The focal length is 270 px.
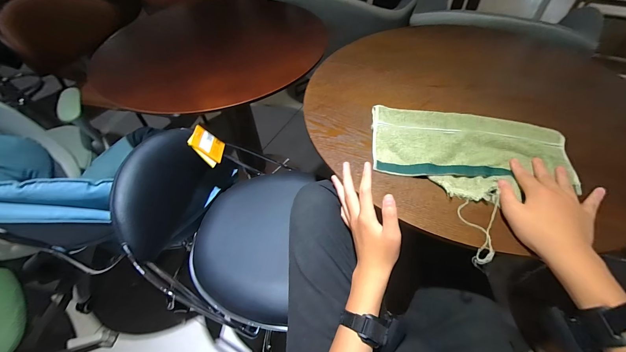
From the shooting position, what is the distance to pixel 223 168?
2.545ft

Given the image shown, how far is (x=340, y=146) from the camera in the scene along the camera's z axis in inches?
20.06

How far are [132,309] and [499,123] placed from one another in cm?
157.2

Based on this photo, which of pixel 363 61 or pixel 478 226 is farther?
pixel 363 61

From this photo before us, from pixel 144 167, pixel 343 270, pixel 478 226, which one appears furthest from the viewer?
pixel 144 167

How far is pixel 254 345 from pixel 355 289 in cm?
75.7

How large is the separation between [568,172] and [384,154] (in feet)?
0.94

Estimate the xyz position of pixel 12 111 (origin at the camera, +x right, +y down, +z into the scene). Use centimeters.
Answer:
(-66.5, -14.3, 59.9)

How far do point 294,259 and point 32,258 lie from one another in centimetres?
148.7

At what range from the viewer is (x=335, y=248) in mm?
449

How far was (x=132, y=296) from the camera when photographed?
1.24m

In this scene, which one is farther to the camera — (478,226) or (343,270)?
(343,270)

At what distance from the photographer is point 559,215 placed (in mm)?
351

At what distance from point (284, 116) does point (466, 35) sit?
119.3 cm

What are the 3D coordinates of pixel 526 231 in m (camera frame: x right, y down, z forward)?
(0.287, 0.074, 0.364)

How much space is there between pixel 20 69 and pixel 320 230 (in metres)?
2.51

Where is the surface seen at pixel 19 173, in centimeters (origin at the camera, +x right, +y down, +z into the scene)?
(-71.7, -0.5, 66.3)

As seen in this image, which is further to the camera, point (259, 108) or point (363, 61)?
point (259, 108)

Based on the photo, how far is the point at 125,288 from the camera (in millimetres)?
1204

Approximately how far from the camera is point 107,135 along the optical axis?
1759 millimetres

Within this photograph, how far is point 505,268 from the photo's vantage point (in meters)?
0.52

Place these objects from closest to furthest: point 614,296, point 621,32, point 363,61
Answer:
point 614,296 < point 363,61 < point 621,32

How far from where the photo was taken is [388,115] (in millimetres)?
534
